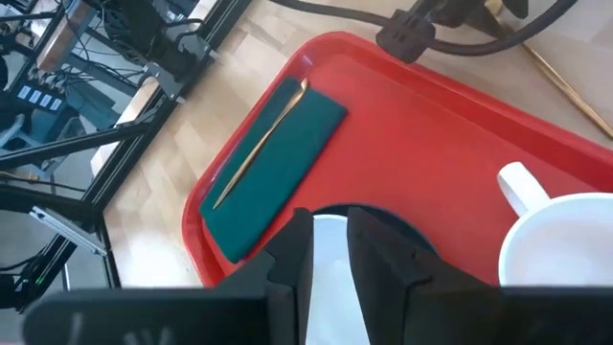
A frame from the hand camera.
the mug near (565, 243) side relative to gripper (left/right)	right
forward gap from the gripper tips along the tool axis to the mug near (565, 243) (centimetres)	5.2
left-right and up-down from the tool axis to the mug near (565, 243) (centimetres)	right by 13.6 / down by 4.3
